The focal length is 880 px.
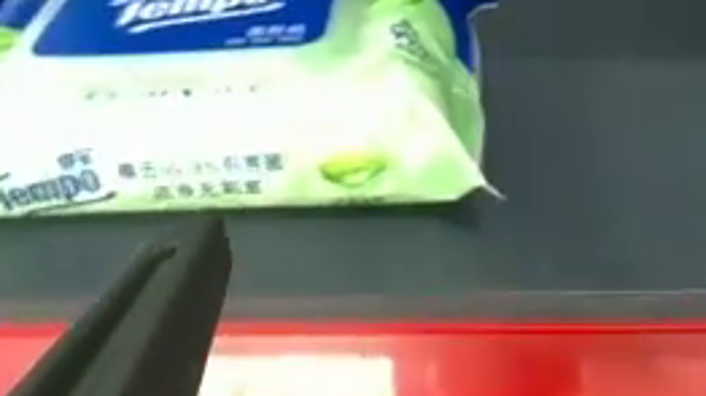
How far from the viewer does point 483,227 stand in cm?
28.2

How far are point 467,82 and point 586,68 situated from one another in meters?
0.064

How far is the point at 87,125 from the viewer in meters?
0.291

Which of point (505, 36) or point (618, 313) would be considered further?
point (505, 36)

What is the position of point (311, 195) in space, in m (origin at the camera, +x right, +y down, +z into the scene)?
(-0.012, 0.000, 0.292)

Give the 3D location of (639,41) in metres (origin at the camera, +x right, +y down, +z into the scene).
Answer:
(0.121, -0.066, 0.368)

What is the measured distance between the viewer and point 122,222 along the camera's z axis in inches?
12.04

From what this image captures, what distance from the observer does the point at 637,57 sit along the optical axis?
1.167 ft

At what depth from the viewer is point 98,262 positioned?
290mm

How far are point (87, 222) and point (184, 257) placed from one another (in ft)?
0.664

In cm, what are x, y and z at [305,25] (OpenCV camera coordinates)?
(-1.4, -5.5, 29.7)

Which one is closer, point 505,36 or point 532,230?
point 532,230

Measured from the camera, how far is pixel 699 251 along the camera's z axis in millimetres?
265

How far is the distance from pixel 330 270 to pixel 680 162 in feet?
0.420

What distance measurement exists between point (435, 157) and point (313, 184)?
0.041 m

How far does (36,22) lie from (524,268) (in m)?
0.189

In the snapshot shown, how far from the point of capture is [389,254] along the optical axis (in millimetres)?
278

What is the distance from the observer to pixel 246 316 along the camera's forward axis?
270 mm

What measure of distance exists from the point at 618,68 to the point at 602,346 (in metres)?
0.143

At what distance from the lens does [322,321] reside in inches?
10.47
